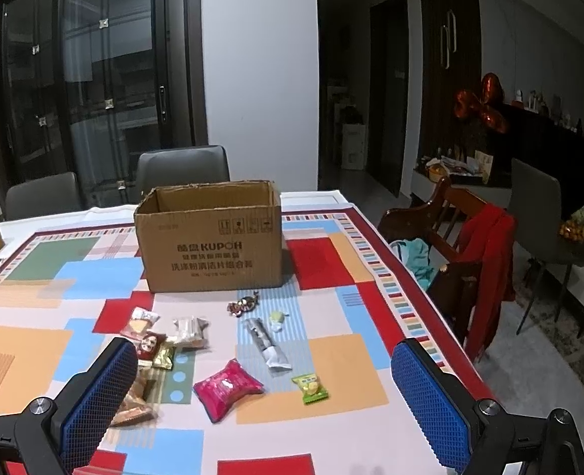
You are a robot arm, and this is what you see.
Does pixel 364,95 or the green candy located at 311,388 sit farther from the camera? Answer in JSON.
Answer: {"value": "pixel 364,95"}
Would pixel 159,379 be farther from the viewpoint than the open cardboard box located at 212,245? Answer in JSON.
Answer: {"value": false}
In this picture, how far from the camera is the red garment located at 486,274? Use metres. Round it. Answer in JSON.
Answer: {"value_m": 0.67}
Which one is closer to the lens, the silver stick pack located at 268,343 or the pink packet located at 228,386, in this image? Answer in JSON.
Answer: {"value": "pink packet"}
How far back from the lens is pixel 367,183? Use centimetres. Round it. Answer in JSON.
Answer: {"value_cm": 346}
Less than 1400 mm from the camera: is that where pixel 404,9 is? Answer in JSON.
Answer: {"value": false}
